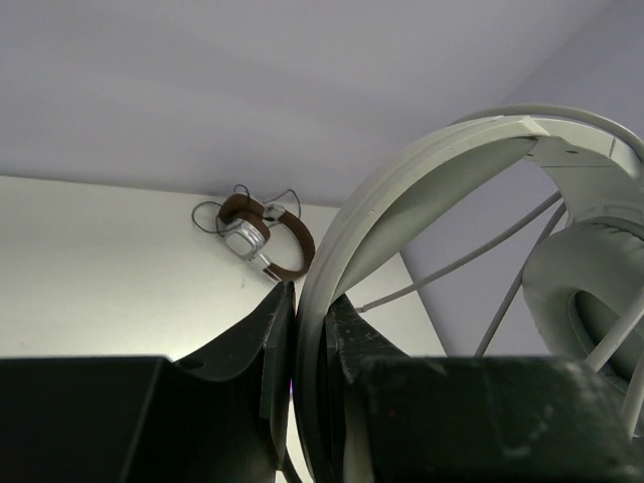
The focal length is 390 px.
The distance from the camera to the spot at pixel (540, 256) is 18.1 cm.
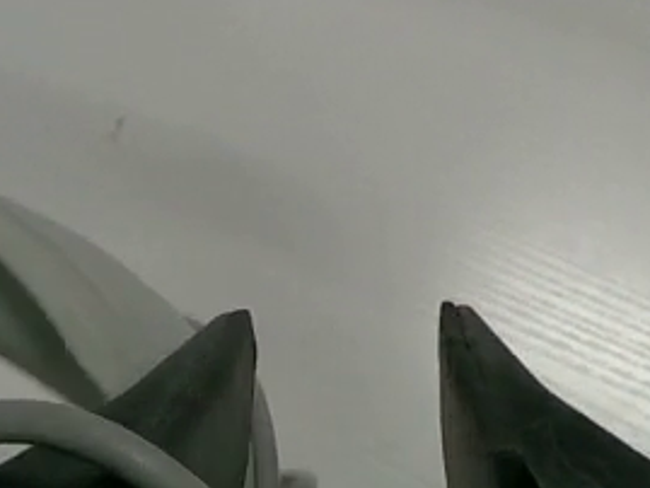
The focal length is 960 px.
The distance from the camera to the spot at pixel (549, 334) is 39.9 cm.
